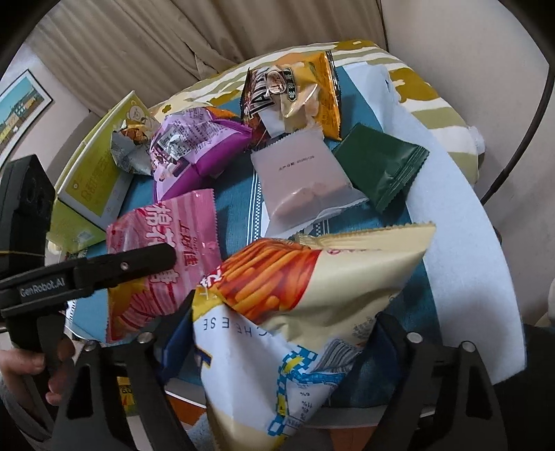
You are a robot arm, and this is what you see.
Looking through the camera, the spot at pixel (331, 388) is about 8 cm away.
The distance separating the spot at pixel (359, 109) and the spot at pixel (135, 157) is roughly 32 cm.
In camera coordinates, the spot at pixel (359, 109) has a depth of 20 cm.
From the spot at pixel (312, 382) to the spot at pixel (439, 270) it is 8 cm.
The spot at pixel (317, 327) appears at a camera distance of 8 cm.
The distance from the camera to the spot at pixel (105, 148) is 25 cm.
